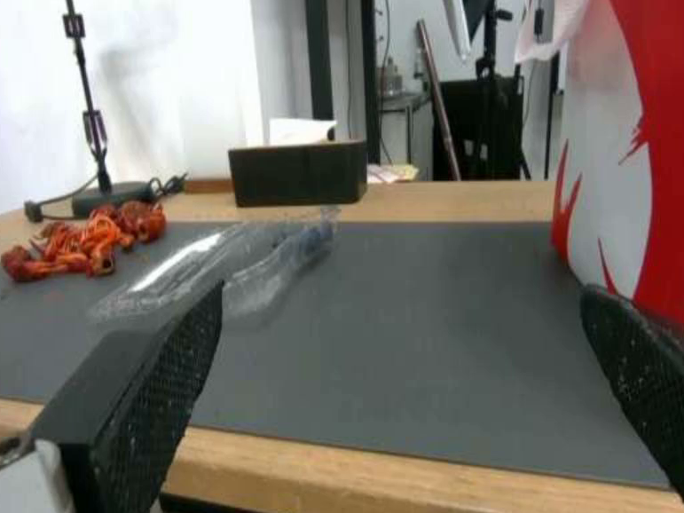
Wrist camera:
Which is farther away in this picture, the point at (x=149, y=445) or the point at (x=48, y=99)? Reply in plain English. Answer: Between the point at (x=149, y=445) and the point at (x=48, y=99), the greater distance from the camera belongs to the point at (x=48, y=99).
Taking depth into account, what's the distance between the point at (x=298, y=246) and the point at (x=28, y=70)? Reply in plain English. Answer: Measured point to point, the point at (x=298, y=246) and the point at (x=28, y=70) are 92.6 centimetres apart.
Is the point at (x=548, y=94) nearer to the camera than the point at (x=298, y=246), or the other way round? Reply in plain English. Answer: Comparing the point at (x=298, y=246) with the point at (x=548, y=94), the nearer to the camera is the point at (x=298, y=246).
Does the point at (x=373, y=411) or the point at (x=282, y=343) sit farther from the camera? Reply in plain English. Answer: Between the point at (x=373, y=411) and the point at (x=282, y=343), the greater distance from the camera belongs to the point at (x=282, y=343).
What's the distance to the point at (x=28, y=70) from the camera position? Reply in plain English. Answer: The depth of the point at (x=28, y=70) is 104.6 centimetres.
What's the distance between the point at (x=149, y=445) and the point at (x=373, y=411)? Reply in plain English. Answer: The 3D distance between the point at (x=149, y=445) and the point at (x=373, y=411) comes to 20.0 centimetres.
